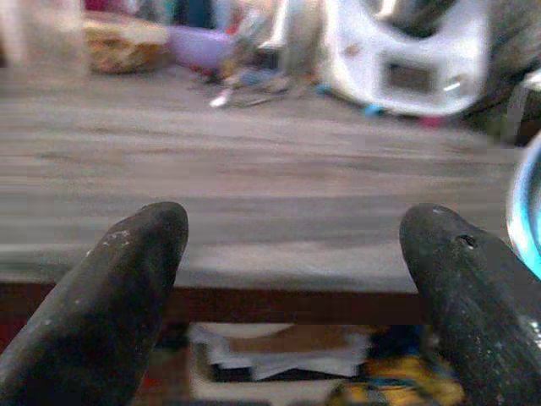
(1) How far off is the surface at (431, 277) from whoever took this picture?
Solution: 8.1 centimetres
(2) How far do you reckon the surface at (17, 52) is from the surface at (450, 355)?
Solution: 52.6 centimetres
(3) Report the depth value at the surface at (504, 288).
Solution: 6.1 centimetres
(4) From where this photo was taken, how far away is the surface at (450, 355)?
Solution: 7.3 centimetres
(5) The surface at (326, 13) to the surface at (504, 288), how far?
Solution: 64.9 centimetres
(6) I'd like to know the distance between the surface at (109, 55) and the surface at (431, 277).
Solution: 57.0 centimetres
